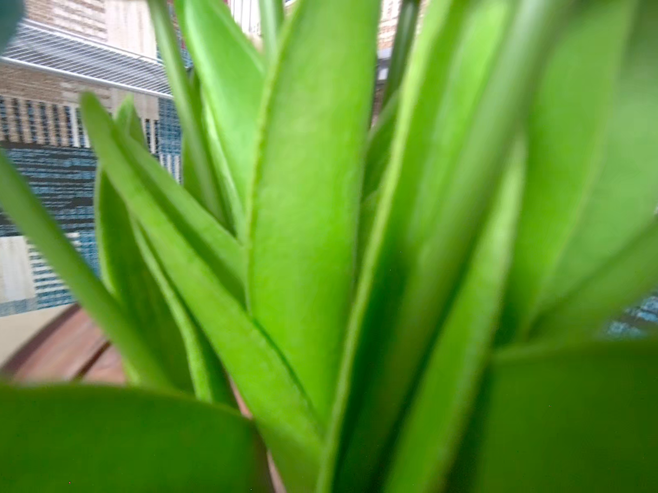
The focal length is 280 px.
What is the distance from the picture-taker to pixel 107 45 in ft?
1.48

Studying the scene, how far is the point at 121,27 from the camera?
45.4cm

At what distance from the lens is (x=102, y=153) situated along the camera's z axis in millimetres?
68

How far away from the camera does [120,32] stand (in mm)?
455

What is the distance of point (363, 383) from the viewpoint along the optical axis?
64 mm

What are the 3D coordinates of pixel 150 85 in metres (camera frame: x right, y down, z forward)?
(-0.318, -0.268, 0.473)

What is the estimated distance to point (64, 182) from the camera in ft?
1.51

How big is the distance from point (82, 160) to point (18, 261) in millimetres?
195

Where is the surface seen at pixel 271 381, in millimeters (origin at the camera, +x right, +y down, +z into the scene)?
(-13, 28, 62)

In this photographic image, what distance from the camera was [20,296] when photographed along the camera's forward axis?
46.5cm

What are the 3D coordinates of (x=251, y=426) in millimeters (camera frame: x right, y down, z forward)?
(-17, 38, 62)

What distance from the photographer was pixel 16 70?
388 mm

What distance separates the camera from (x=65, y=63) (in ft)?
1.30
